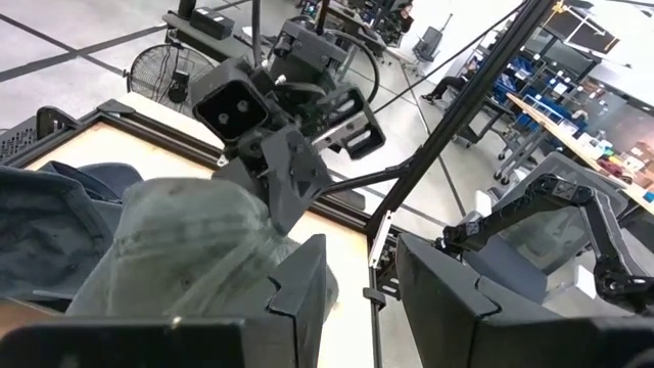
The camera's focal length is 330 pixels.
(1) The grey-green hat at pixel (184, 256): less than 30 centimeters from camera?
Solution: Yep.
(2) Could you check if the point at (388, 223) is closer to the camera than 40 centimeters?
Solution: Nope.
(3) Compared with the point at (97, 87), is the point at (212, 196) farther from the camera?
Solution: Nope.
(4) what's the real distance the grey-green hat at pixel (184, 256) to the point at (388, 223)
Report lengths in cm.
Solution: 74.1
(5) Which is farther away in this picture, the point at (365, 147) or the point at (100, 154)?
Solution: point at (100, 154)
